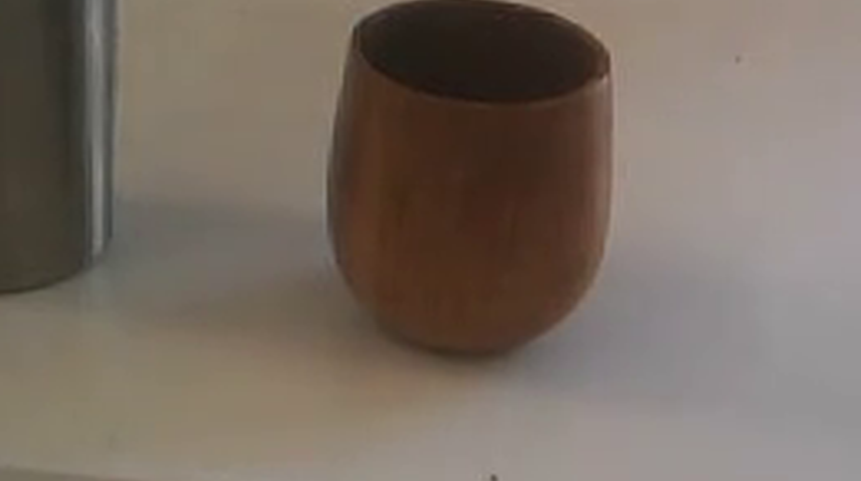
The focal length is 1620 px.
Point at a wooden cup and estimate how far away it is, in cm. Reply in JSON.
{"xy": [470, 163], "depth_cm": 39.4}
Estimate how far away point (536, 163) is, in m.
0.398
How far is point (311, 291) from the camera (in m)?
0.465
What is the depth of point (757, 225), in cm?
51.9
